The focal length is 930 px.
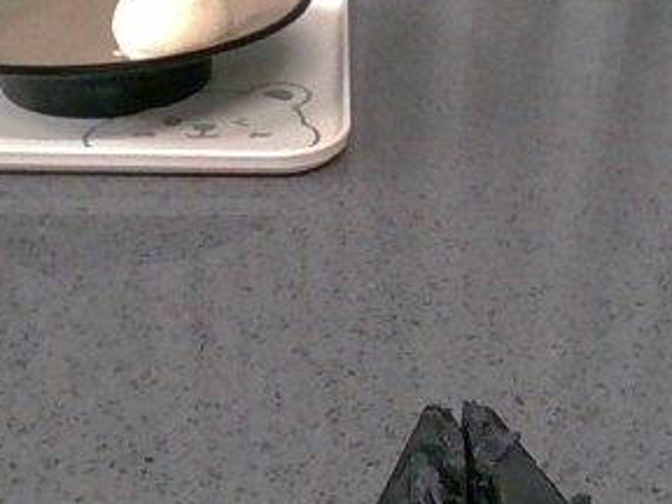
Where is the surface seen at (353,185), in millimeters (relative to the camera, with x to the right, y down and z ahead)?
(8, -31, 424)

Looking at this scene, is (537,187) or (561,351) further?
(537,187)

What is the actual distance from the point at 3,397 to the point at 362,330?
12.1 centimetres

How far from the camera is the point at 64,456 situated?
0.907 ft

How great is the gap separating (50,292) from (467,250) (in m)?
0.163

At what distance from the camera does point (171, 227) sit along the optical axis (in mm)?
389

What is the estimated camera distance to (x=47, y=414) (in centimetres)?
29.2

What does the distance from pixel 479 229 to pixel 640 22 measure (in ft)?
1.067

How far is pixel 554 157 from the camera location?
0.450 meters

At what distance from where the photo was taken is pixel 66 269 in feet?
1.190

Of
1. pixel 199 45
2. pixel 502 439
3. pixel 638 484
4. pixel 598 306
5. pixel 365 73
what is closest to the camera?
pixel 502 439

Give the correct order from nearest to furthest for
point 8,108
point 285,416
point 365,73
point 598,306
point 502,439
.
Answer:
point 502,439 < point 285,416 < point 598,306 < point 8,108 < point 365,73

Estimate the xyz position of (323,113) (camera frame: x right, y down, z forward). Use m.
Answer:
(-0.006, -0.073, 0.484)

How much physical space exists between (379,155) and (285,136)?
0.048 metres

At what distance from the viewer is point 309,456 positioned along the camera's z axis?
0.277 metres

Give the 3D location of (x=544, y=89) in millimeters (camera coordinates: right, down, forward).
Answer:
(119, -93, 525)

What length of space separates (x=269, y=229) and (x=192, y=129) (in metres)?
0.107

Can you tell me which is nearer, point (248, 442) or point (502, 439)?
point (502, 439)

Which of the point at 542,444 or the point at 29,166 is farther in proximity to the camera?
the point at 29,166

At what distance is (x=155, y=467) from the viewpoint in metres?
0.273

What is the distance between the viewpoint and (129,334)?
12.85 inches

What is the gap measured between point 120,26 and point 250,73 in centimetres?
9.3

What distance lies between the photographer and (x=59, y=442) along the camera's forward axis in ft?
0.923
